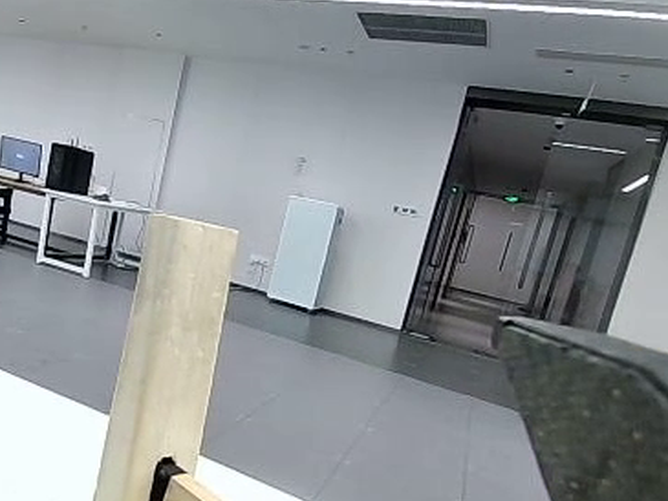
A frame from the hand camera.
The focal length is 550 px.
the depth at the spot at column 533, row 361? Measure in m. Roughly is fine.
Somewhere near 0.09 m.
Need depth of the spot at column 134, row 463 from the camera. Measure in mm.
192 mm or so.
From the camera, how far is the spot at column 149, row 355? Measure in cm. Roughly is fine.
The spot at column 149, row 355 sits about 20 cm away.
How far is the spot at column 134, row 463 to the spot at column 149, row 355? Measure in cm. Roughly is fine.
My estimate is 4 cm.
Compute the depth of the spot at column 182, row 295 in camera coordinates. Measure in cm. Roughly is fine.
Its depth is about 20 cm.
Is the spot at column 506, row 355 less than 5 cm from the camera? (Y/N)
N.
